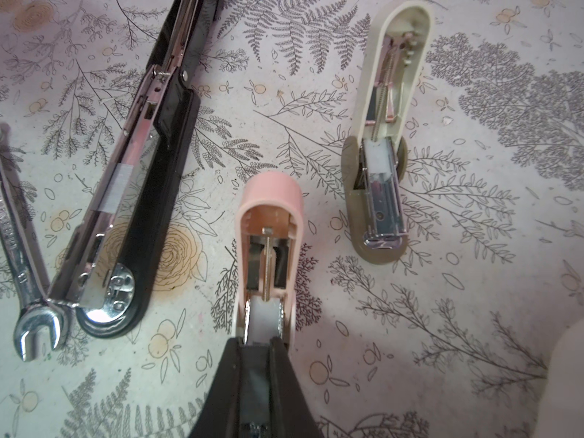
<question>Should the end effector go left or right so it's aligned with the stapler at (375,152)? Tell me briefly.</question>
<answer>Right, as far as I can tell.</answer>
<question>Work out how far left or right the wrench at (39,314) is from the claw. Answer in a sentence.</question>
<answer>It comes to 11.4 cm left.</answer>
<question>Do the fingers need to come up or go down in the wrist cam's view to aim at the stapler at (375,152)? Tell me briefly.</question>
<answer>Looks like up.</answer>
